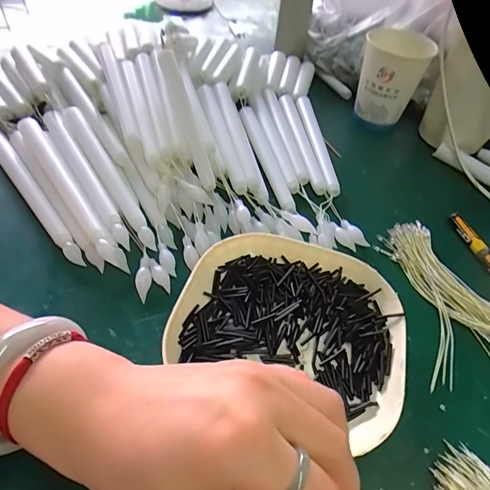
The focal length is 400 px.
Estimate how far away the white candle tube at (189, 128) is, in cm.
35.4
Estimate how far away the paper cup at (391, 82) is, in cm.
43.5
